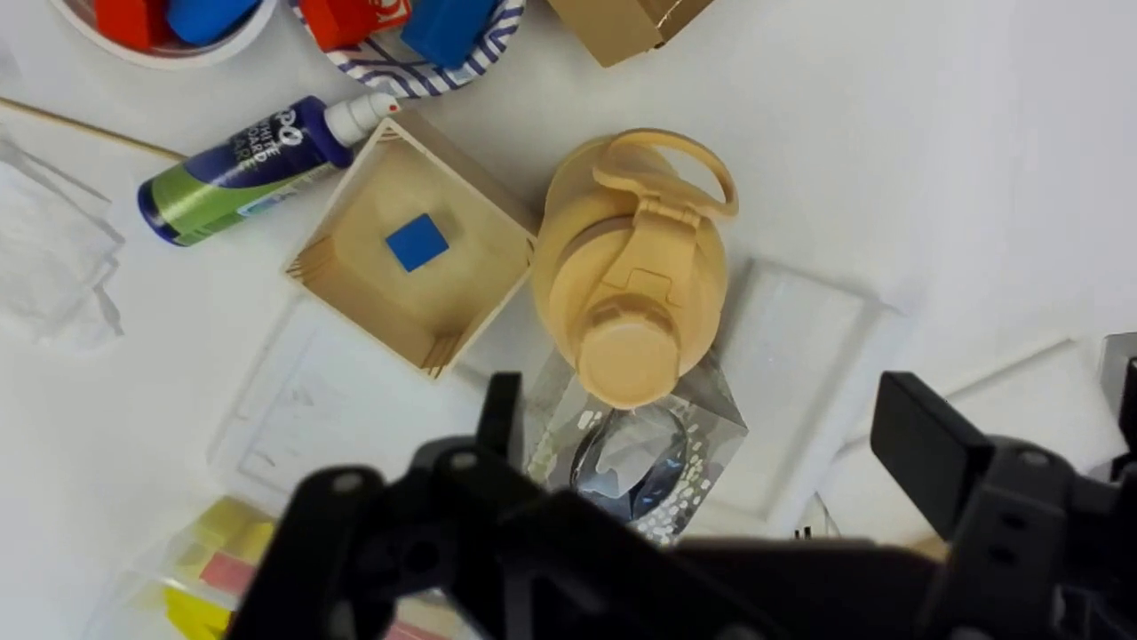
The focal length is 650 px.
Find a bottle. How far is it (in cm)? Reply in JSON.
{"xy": [238, 179], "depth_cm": 42.4}
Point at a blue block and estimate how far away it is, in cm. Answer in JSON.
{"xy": [416, 243], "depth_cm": 46.0}
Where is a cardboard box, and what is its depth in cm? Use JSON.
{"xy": [622, 28], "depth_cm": 38.7}
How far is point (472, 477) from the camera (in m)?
0.11
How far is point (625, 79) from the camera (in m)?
0.44
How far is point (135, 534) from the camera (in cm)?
58.0
